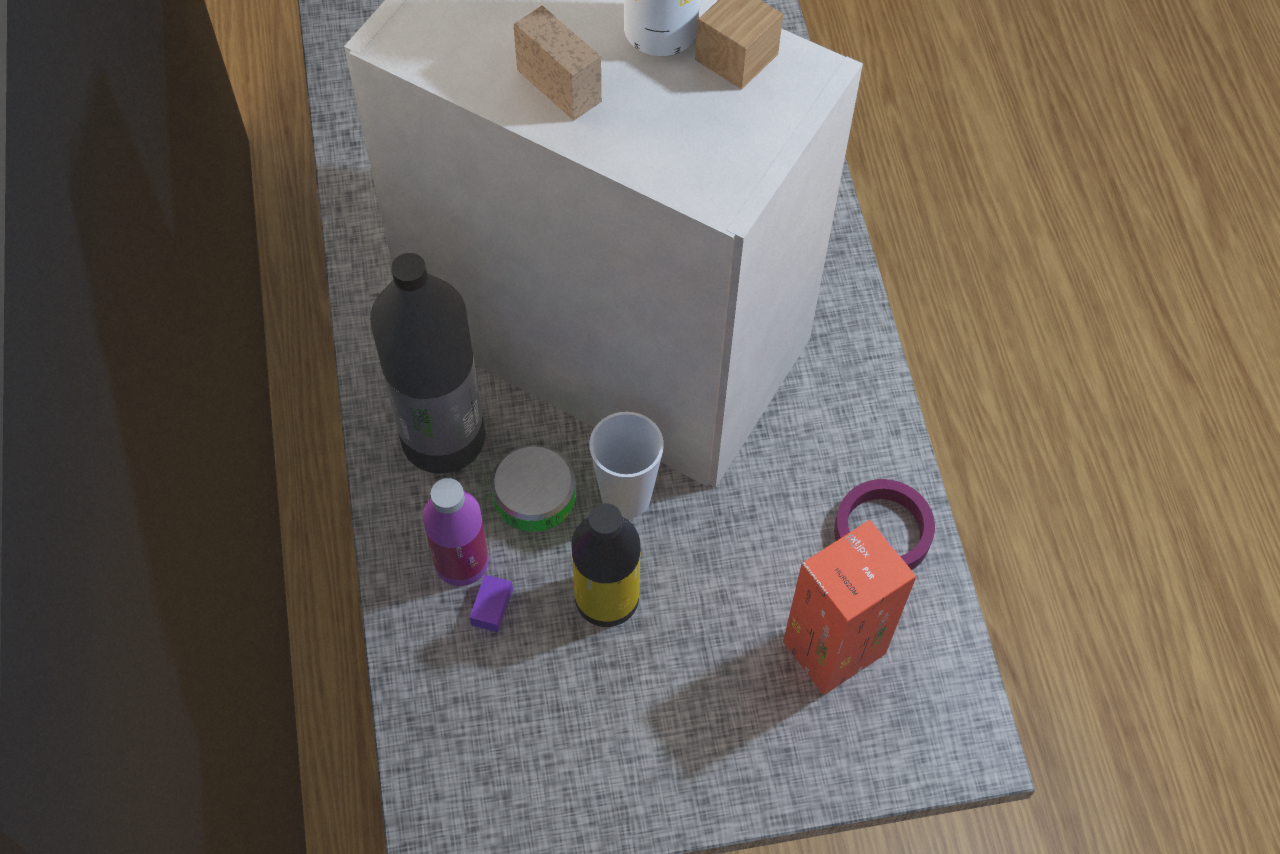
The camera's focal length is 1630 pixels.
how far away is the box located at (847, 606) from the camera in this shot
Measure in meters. 1.40 metres
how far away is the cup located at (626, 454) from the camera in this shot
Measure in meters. 1.64 metres
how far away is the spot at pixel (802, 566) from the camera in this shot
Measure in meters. 1.42 metres
